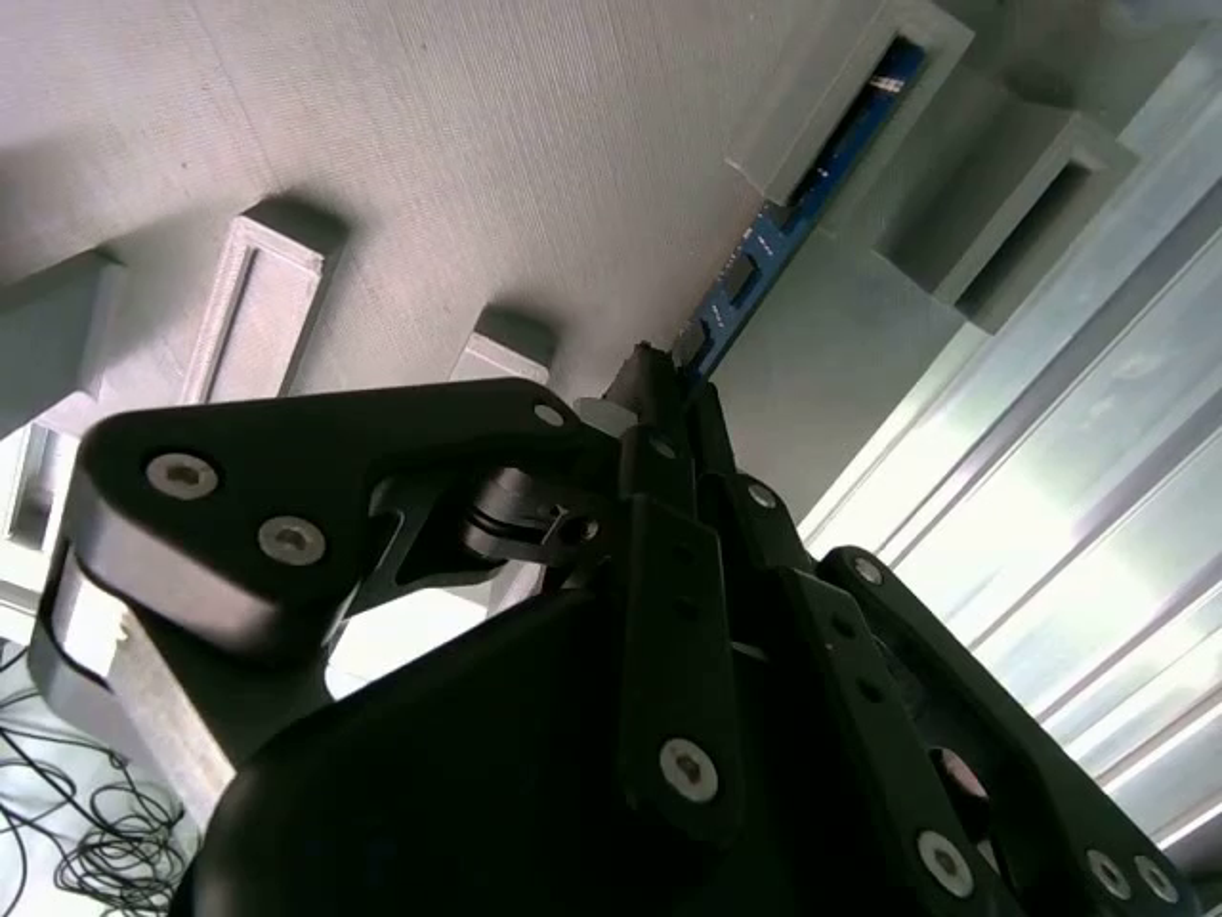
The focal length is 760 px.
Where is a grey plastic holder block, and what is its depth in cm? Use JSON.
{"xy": [1045, 167], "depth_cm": 12.1}
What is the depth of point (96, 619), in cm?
7.4
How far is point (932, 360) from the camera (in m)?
0.163
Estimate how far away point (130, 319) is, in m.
0.158
